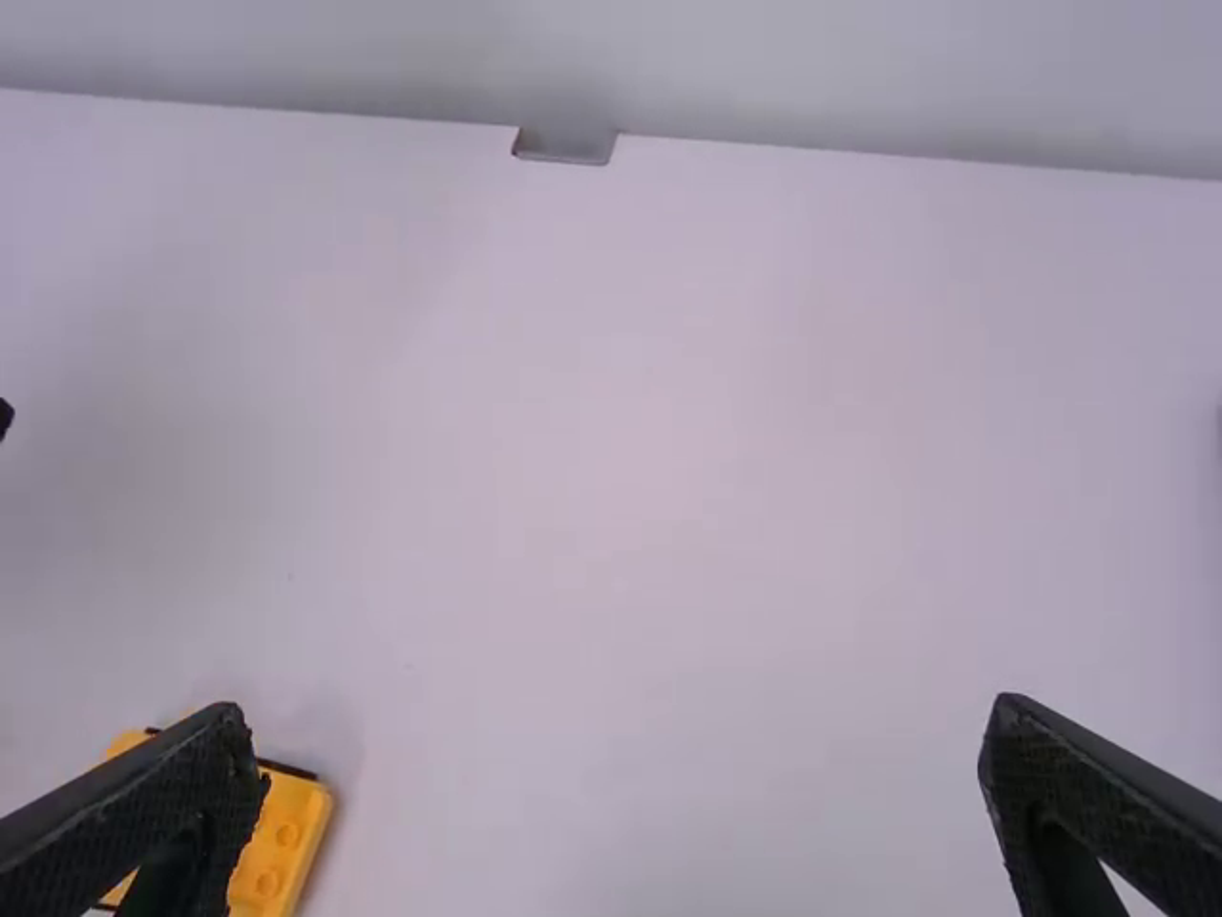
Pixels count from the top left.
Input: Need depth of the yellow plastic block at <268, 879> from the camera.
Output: Approximately 0.262 metres.
